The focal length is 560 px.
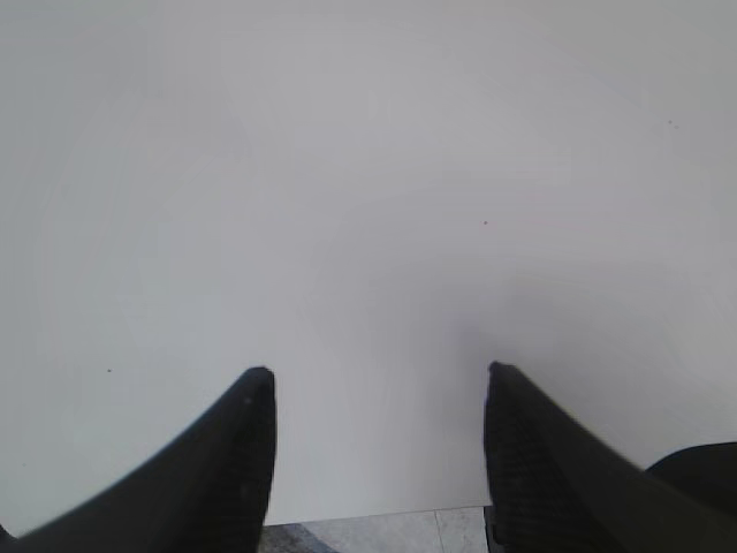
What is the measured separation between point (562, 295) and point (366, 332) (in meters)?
0.111

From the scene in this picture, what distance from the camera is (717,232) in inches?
11.65

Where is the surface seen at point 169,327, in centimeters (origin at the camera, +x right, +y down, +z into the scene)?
(-12.1, 4.3, 34.8)

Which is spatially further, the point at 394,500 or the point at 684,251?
the point at 394,500

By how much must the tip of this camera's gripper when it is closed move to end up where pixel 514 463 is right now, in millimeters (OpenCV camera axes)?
(23, 4, -21)

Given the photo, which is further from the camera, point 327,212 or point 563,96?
point 327,212

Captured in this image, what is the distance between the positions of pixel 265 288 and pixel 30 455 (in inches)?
7.81

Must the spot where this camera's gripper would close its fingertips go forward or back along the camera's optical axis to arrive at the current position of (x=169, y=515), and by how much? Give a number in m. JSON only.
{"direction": "back", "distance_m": 0.052}

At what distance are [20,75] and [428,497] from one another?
13.71 inches

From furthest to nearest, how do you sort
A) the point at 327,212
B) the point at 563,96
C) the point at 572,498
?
the point at 327,212, the point at 563,96, the point at 572,498

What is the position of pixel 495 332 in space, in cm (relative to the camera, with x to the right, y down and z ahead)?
(7.2, 4.2, 31.9)

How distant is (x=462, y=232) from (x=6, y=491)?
34.5 centimetres

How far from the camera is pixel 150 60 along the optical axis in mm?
327

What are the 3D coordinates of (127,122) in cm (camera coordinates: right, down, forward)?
(-14.1, -7.9, 33.4)

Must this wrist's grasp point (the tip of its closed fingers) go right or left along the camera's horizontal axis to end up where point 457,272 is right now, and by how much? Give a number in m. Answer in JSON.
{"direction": "right", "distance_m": 0.048}

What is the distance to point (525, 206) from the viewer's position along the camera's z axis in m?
0.308

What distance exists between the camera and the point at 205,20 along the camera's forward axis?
1.046ft

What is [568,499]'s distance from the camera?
0.249 feet

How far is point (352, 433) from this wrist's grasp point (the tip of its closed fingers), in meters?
0.231

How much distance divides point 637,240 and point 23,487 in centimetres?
41.1

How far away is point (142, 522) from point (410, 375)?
0.270m

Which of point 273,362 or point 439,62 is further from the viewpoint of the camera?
point 273,362

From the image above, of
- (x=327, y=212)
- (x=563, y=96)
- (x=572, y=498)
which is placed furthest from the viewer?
(x=327, y=212)

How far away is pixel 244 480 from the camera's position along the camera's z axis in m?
0.096

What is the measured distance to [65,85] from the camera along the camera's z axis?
33.6cm

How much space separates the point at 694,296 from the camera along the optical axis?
0.991 ft

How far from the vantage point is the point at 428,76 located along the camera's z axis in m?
0.305
